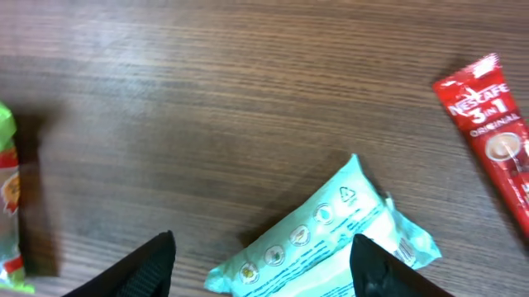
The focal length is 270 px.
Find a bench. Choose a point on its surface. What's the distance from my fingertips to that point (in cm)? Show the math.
Where the fingertips would meet: at (261, 246), depth: about 9.5 cm
Bench: at (207, 82), depth: about 19.0 cm
Forward = object depth - fingertip depth = 19.0 - 9.5 = 9.5 cm
Right of the fingertips: about -3.9 cm
Down from the fingertips: about -8.1 cm
Straight-line distance = sqrt(forward^2 + right^2 + down^2) = sqrt(9.5^2 + (-3.9)^2 + (-8.1)^2) = 13.1 cm
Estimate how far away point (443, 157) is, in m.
0.173
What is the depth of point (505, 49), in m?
0.166
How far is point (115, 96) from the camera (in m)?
0.198
